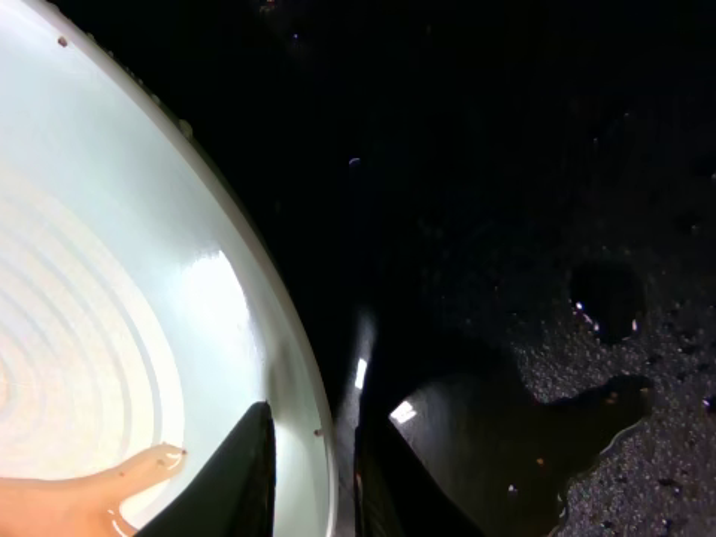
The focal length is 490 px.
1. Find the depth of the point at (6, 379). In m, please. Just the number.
0.107
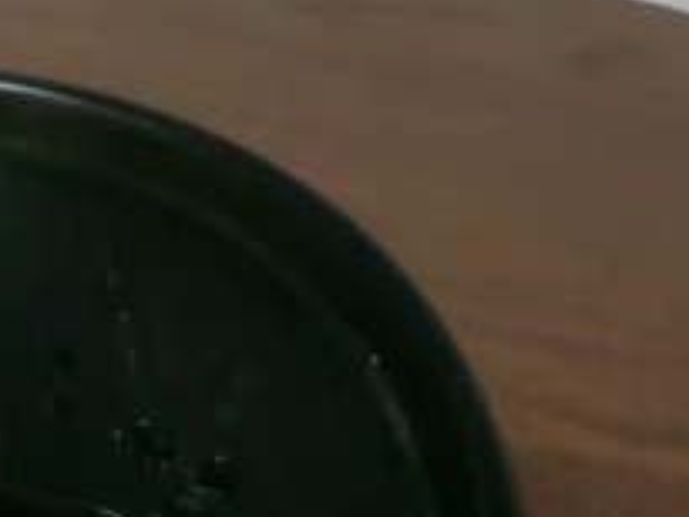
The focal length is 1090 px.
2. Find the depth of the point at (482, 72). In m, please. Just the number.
0.499
